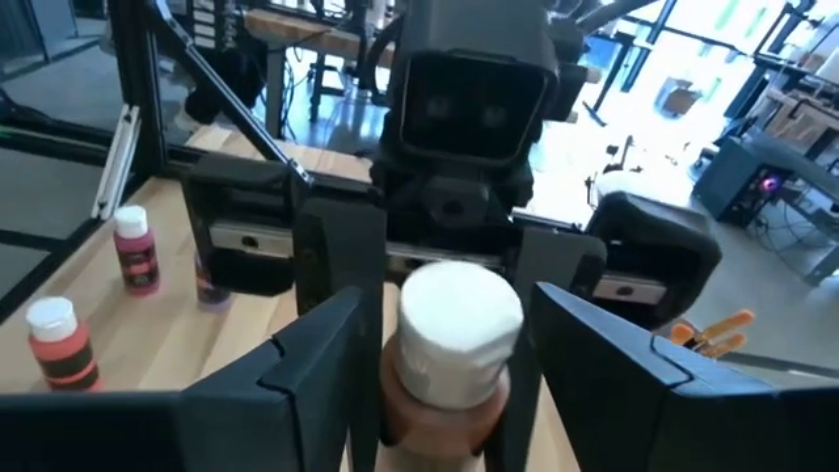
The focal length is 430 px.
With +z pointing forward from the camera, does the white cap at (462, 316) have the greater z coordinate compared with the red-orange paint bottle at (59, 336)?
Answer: no
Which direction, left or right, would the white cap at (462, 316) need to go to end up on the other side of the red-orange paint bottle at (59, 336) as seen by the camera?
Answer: left
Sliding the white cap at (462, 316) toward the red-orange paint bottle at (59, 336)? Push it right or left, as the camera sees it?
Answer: left
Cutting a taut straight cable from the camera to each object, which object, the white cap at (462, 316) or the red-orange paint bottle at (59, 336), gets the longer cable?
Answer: the red-orange paint bottle
